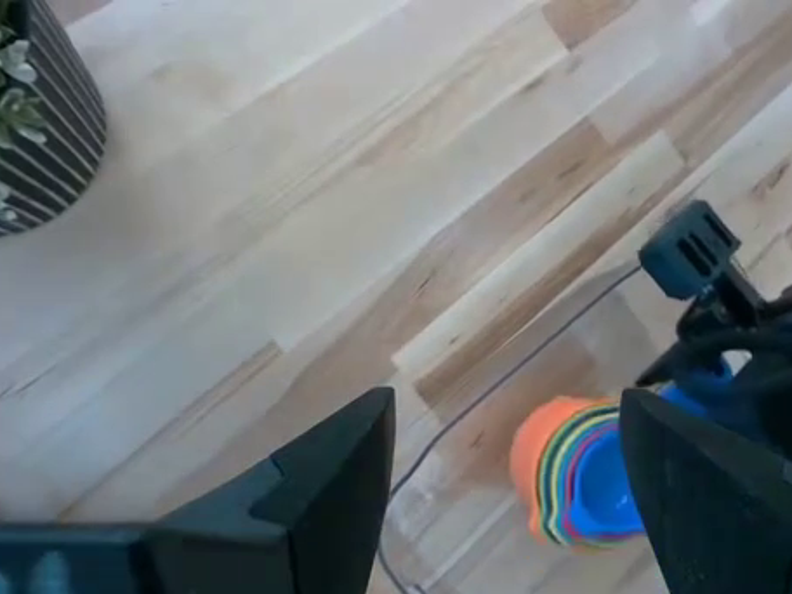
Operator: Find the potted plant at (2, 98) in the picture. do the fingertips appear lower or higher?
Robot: Lower
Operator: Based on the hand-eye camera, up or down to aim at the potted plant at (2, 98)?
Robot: Up
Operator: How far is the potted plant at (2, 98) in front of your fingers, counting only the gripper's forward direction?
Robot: Around 10cm
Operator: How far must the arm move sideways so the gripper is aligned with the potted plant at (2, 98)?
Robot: Left: 16cm
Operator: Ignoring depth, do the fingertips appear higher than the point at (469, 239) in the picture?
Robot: No
